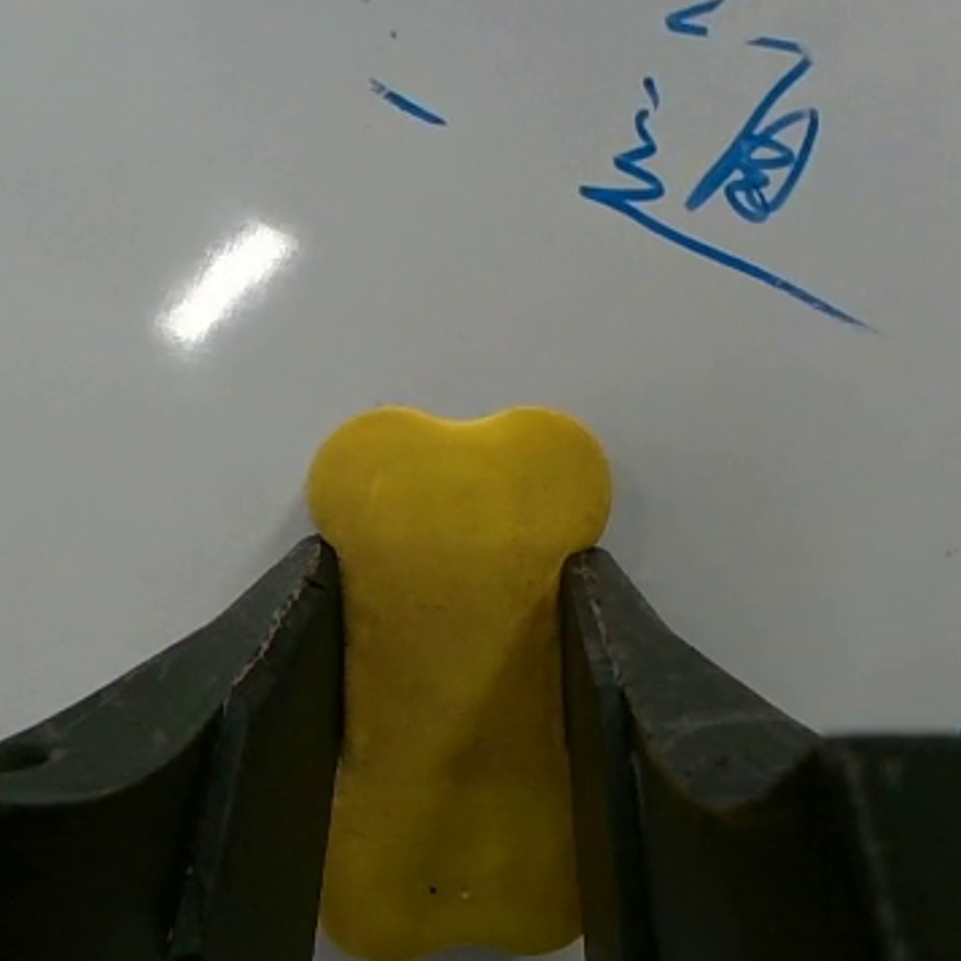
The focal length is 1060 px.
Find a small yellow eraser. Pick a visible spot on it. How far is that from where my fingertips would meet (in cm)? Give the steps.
Where the fingertips would meet: at (458, 568), depth ≈ 14.9 cm
Small yellow eraser: at (453, 520), depth ≈ 13.4 cm
Forward = object depth - fingertip depth = 13.4 - 14.9 = -1.5 cm
Right of the fingertips ≈ 0.0 cm
Down from the fingertips ≈ -0.8 cm
Distance = √(forward² + right² + down²) = √((-1.5)² + 0.0² + (-0.8)²) = 1.7 cm
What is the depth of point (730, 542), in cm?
16.5
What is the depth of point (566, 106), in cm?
16.8
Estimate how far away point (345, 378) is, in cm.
16.1
